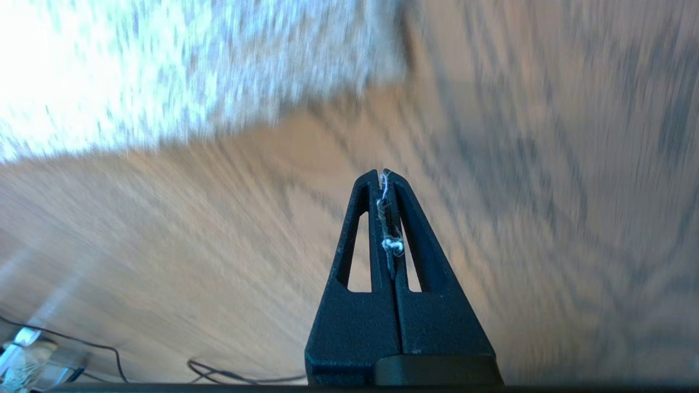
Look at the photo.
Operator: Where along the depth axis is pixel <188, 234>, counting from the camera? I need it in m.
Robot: 0.290
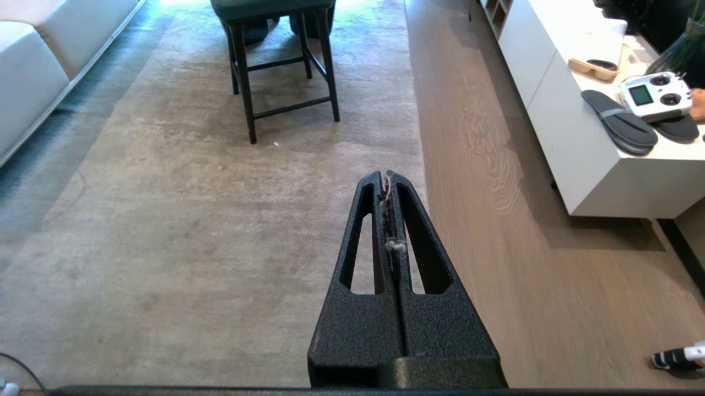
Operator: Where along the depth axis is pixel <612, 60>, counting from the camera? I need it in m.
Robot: 1.215
